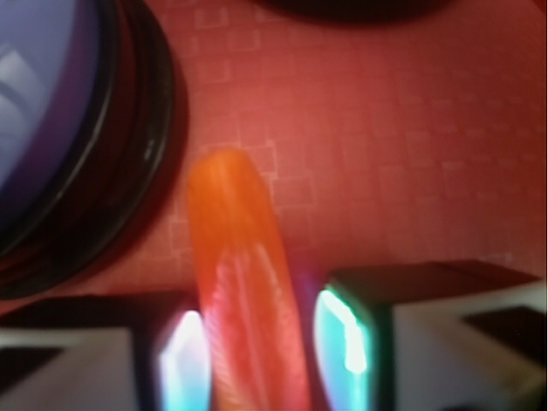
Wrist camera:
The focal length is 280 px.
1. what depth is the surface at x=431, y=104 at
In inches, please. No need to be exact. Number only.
3
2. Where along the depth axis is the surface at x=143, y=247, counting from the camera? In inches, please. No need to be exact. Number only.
3
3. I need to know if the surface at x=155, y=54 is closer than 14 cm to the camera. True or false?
true
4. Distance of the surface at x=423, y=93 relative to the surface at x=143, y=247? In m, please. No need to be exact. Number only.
0.08
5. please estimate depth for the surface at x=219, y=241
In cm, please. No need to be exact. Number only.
6
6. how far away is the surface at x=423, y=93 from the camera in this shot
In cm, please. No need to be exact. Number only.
7
